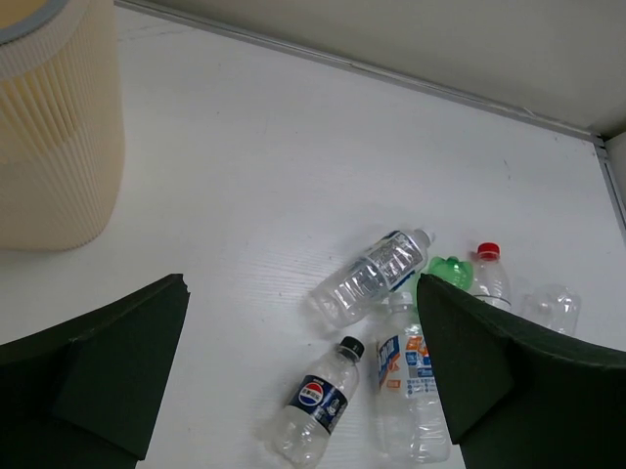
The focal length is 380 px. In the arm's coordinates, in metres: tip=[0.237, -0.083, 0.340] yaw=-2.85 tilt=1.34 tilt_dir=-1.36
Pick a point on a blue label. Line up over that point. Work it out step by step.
Blue label: pixel (316, 398)
Spot straight below the gripper: (222, 370)
Gap right in the picture ≈ 0.096 m
Gap up in the picture ≈ -0.031 m
Picture right, in the arm's axes = (cos(yaw), sin(yaw)) = (cos(-2.85), sin(-2.85)) = (-0.958, -0.287)
Picture up, in the arm's axes = (-sin(yaw), cos(yaw)) = (0.287, -0.958)
Move = gap right × picture right + gap up × picture up = 0.096 × (-0.958, -0.287) + (-0.031) × (0.287, -0.958) = (-0.101, 0.002) m
Goal = tip + move = (0.237, -0.083) + (-0.101, 0.002) = (0.136, -0.081) m
Distance to move = √((-0.101)² + 0.002²) = 0.101 m
Lined up before the move (within 0.02 m)? 0.101 ≥ 0.02, so no
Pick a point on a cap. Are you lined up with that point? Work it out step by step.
Cap: pixel (353, 344)
Spot straight below the gripper: (222, 370)
Gap right in the picture ≈ 0.152 m
Gap up in the picture ≈ 0.032 m
Picture right, in the arm's axes = (cos(yaw), sin(yaw)) = (cos(-2.85), sin(-2.85)) = (-0.958, -0.287)
Picture up, in the arm's axes = (-sin(yaw), cos(yaw)) = (0.287, -0.958)
Move = gap right × picture right + gap up × picture up = 0.152 × (-0.958, -0.287) + 0.032 × (0.287, -0.958) = (-0.136, -0.074) m
Goal = tip + move = (0.237, -0.083) + (-0.136, -0.074) = (0.101, -0.157) m
Distance to move = √((-0.136)² + (-0.074)²) = 0.155 m
Lined up (within 0.02 m)? 0.155 ≥ 0.02, so no
